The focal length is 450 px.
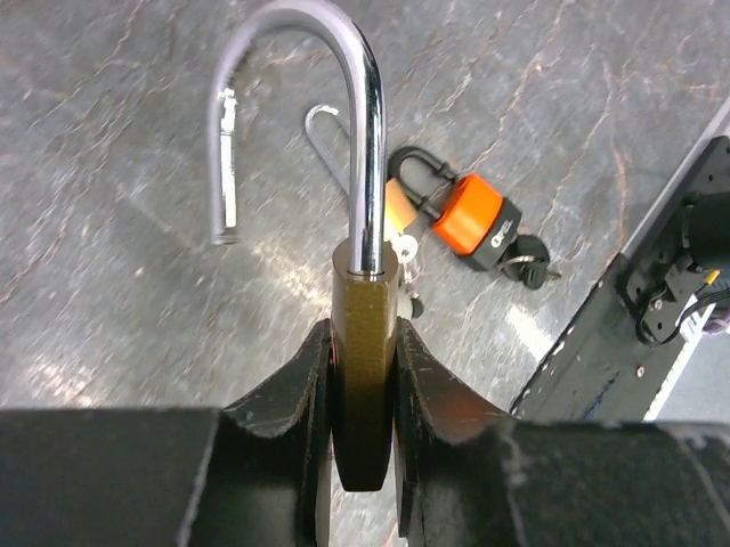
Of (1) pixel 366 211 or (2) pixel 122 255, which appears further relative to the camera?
(2) pixel 122 255

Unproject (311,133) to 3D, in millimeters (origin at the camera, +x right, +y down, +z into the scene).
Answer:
(-31, -74, 234)

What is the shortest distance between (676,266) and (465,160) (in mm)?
211

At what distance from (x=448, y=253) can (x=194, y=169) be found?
0.495 ft

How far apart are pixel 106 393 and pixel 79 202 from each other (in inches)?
3.29

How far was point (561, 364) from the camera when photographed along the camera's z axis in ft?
1.04

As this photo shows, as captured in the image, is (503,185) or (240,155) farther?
(503,185)

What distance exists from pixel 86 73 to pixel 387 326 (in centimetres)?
18.4

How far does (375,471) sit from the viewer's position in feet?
0.33

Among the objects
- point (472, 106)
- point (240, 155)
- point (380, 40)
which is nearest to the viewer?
point (240, 155)

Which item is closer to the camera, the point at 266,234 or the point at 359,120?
the point at 359,120

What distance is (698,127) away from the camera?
398 millimetres

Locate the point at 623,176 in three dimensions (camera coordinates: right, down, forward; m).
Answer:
(0.199, -0.078, 0.350)

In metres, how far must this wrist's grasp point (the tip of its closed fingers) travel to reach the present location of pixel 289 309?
0.09

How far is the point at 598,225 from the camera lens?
0.34 meters

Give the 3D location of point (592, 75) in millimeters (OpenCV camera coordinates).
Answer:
(166, -150, 333)

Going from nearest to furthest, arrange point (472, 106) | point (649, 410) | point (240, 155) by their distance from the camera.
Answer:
point (240, 155)
point (472, 106)
point (649, 410)

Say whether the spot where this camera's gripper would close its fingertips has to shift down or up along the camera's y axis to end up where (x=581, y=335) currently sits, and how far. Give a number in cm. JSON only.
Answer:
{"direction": "down", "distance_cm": 2.6}

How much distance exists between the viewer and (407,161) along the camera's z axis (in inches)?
10.27

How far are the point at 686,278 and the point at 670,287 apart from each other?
28 millimetres

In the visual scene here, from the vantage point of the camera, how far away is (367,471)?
99 millimetres

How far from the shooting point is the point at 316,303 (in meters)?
0.24

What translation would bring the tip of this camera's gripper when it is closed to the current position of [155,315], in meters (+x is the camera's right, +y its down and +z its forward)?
(-0.097, 0.000, 0.053)

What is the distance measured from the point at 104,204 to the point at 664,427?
0.706 ft

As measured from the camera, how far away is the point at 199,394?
21.1 centimetres

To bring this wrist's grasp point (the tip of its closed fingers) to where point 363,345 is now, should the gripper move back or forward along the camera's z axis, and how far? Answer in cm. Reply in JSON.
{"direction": "back", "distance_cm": 5.3}

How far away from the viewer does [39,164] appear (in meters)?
0.18
